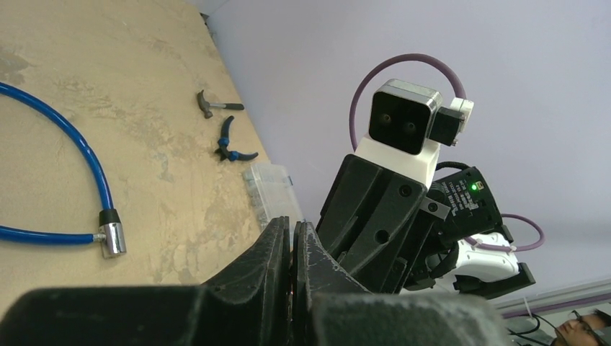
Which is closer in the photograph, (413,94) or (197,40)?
(413,94)

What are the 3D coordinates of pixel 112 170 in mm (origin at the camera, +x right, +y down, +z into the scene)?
(-285, -7, 441)

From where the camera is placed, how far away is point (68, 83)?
437mm

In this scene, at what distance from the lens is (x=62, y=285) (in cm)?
33.6

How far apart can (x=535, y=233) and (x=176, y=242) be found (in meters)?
0.731

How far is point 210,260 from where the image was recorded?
20.80 inches

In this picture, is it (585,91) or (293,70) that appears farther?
(293,70)

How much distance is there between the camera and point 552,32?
0.615 m

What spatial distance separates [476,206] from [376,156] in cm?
10.8

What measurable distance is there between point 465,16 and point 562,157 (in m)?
0.362

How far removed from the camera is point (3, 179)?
331 mm

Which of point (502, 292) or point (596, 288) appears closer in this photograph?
point (502, 292)

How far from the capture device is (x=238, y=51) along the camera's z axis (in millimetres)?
893

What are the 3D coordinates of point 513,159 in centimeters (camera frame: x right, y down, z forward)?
(44.4, -3.5, 67.0)

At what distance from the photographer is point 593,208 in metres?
0.628

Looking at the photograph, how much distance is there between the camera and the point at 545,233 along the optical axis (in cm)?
66.5

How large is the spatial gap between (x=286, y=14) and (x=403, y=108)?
2.422 ft

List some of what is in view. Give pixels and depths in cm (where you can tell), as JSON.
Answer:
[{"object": "blue cable lock", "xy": [86, 151]}, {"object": "clear plastic case", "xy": [270, 191]}, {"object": "hammer", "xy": [212, 104], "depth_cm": 71.1}]
